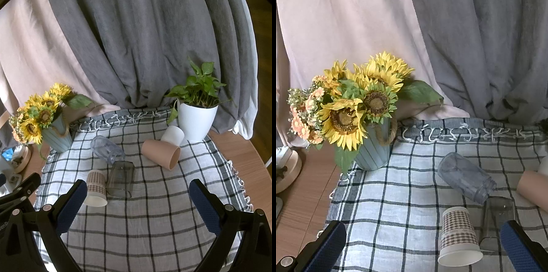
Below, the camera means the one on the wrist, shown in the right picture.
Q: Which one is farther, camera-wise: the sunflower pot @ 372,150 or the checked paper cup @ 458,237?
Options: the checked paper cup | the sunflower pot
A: the sunflower pot
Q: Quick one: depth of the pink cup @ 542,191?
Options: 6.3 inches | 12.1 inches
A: 12.1 inches
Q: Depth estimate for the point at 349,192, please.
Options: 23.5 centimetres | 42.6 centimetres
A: 42.6 centimetres
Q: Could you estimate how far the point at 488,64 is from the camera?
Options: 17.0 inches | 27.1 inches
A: 17.0 inches
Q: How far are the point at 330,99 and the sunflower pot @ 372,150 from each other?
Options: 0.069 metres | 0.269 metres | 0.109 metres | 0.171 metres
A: 0.171 metres
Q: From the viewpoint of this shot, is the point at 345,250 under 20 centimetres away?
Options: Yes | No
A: No
